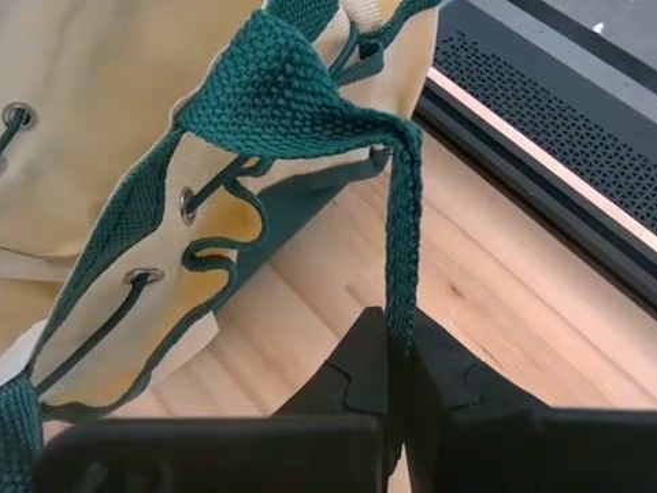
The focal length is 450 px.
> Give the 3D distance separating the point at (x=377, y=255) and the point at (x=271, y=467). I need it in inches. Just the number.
8.9
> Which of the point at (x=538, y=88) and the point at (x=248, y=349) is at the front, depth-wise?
point at (x=248, y=349)
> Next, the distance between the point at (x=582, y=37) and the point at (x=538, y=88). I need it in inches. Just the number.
42.8
